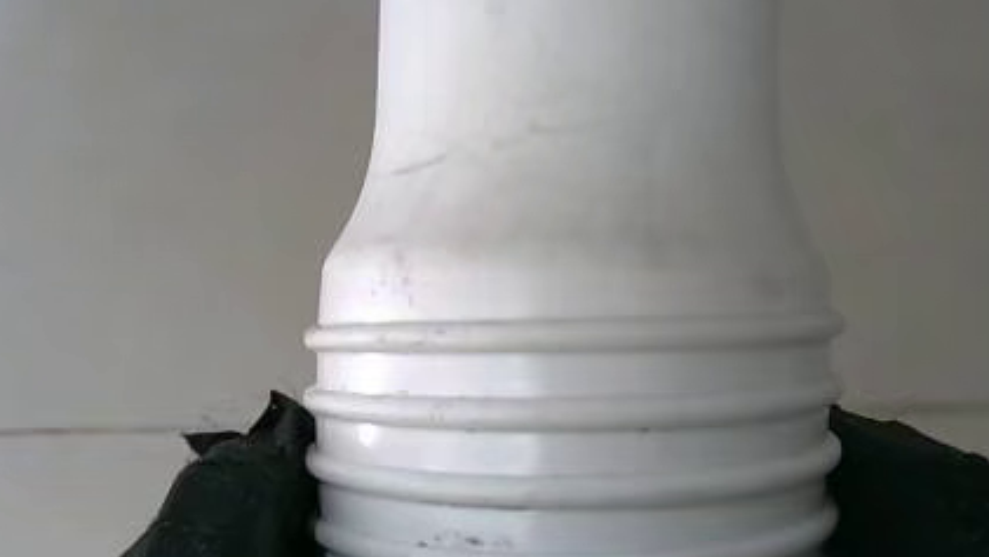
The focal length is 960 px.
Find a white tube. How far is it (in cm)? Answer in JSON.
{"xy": [569, 398], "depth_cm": 7.0}
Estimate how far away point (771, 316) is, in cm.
7.3
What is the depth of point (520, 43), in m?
0.076
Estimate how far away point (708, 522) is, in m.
0.071
